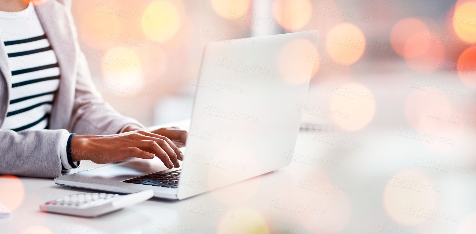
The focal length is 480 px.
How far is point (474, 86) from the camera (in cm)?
107.5
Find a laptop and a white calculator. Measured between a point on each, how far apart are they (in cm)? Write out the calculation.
Laptop: at (226, 120), depth ≈ 66.8 cm
White calculator: at (93, 203), depth ≈ 61.6 cm
Difference in the image plane ≈ 20.0 cm
Depth difference = 66.8 − 61.6 = 5.2 cm
Straight-line distance = √(difference in the image plane² + depth difference²) = √(20.0² + 5.2²) = 20.7 cm
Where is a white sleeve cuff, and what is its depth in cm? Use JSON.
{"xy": [64, 152], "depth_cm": 78.8}
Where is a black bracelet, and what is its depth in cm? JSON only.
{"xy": [69, 152], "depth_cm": 79.4}
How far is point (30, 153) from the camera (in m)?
0.792
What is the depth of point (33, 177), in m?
0.808
